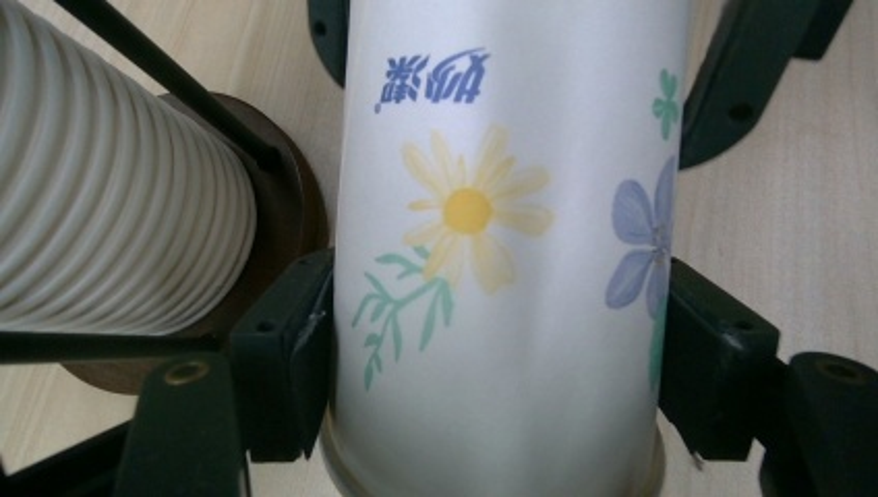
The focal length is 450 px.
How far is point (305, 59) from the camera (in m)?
0.17
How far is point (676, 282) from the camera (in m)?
0.07
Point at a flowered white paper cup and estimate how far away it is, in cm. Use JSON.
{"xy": [514, 117], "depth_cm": 4.8}
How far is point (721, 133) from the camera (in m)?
0.07
